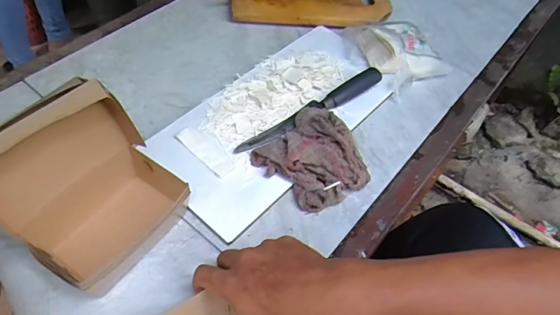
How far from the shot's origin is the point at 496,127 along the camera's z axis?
1.429 meters

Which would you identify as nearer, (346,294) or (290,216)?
(346,294)

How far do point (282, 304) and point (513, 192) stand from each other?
4.227ft

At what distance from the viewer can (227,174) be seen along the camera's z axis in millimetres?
512

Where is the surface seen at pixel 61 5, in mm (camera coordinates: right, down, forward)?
(-734, -511, 1374)

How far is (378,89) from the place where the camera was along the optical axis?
2.048 feet

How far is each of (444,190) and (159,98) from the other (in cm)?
103.9

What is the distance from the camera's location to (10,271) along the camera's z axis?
0.434 m

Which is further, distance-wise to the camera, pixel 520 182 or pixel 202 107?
pixel 520 182

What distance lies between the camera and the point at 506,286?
0.307 metres

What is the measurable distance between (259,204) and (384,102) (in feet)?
0.867

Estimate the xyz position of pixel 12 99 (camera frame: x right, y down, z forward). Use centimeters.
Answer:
(-37.5, -8.0, 57.3)

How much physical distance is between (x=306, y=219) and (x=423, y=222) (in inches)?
5.54

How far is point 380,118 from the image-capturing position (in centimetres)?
60.1

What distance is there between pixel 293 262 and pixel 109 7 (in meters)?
1.253

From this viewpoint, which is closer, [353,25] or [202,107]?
[202,107]

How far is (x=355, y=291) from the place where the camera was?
1.041ft

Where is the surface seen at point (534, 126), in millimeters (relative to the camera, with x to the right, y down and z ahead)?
(884, -108, 1425)

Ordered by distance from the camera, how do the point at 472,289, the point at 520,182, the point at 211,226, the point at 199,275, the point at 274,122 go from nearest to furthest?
the point at 472,289, the point at 199,275, the point at 211,226, the point at 274,122, the point at 520,182

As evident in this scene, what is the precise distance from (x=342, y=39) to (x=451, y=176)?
0.899 m

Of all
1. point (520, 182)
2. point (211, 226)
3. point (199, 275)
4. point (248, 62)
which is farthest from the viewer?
point (520, 182)

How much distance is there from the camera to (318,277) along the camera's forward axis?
1.077 ft

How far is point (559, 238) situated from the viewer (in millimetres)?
1282
